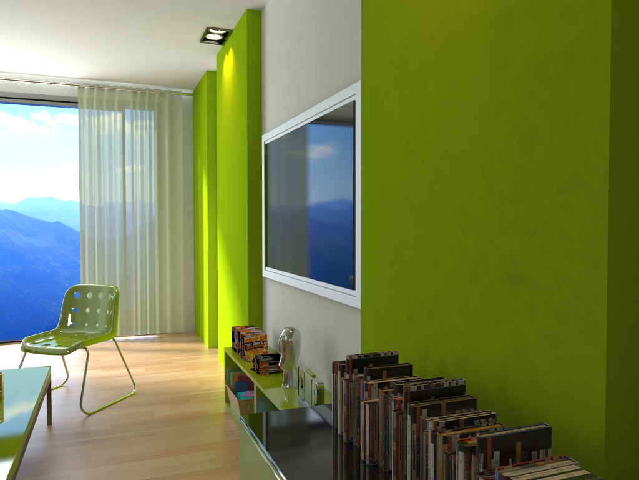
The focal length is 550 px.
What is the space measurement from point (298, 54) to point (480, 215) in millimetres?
1962

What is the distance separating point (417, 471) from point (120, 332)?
16.5 ft

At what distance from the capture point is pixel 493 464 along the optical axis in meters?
1.00

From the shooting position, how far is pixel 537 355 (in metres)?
1.24

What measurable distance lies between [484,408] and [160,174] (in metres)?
5.01

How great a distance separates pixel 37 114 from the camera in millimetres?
11036

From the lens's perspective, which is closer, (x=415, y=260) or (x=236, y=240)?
(x=415, y=260)

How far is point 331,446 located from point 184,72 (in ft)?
14.9

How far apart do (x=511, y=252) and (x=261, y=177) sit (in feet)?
8.73

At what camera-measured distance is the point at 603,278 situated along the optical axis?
1071mm

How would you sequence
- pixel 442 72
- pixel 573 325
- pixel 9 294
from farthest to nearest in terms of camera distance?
pixel 9 294, pixel 442 72, pixel 573 325

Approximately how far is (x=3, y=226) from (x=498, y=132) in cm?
1158

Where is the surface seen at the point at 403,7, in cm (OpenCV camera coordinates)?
(27, -75, 178)

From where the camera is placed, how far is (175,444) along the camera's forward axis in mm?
3001

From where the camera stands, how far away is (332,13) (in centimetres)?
259

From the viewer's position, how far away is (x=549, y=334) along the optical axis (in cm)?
120

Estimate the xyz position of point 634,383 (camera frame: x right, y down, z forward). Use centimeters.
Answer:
(62, 28, 110)

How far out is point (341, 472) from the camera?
1.37m

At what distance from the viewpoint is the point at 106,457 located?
9.28 feet

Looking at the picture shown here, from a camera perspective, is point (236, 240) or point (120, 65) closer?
point (236, 240)

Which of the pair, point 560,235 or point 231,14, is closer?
point 560,235

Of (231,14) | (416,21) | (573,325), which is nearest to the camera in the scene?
(573,325)

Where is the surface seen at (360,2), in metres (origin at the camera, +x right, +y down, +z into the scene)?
(0.17, -0.99, 2.31)
